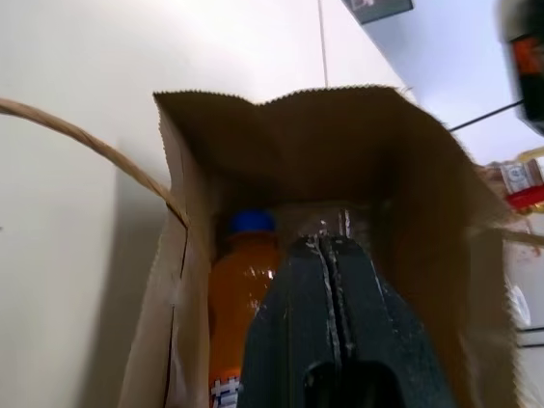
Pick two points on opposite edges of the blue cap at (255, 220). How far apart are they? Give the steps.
Actual span ≈ 2.1 cm
Edge pixels: (230, 221), (273, 220)
Span in the image = sqrt((273 - 230)^2 + (221 - 220)^2) = 43 px
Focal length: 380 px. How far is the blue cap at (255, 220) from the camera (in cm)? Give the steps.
Depth = focal length * actual span / span in the image = 380 * 2.1 / 43 = 18.6 cm
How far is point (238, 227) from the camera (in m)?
0.185
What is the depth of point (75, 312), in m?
0.170
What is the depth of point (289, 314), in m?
0.064
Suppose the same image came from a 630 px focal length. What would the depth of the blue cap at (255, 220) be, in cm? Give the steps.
Depth = focal length * actual span / span in the image = 630 * 2.1 / 43 = 30.8 cm
